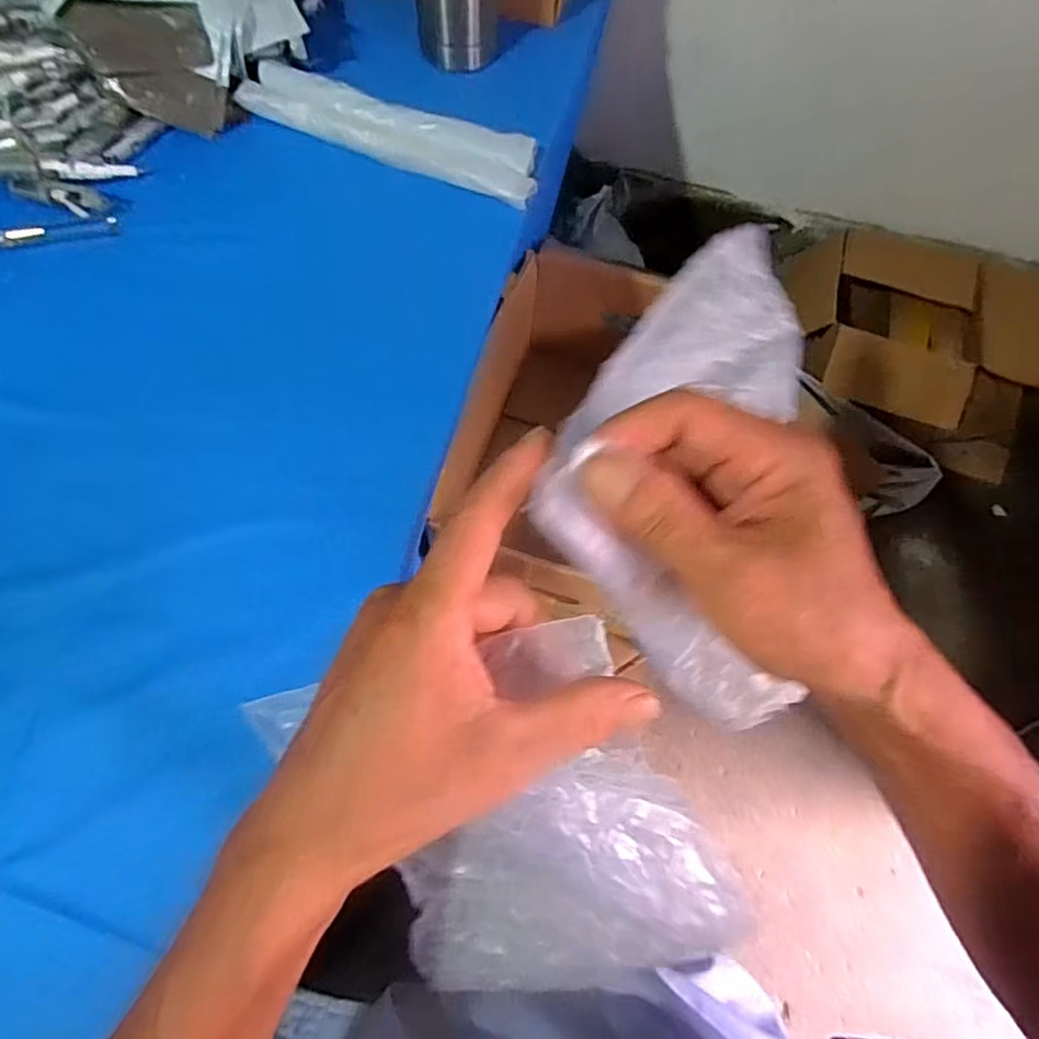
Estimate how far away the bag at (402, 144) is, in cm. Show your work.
Endpoints: (238, 86), (536, 184)
Physical span ~ 28.0 cm
Span in pixels = sqrt((536 - 238)**2 + (184 - 86)**2) = 314 px
Focal length ~ 610 px
Depth = focal length * physical span / span in pixels = 610 * 28.0 / 314 = 54.4 cm
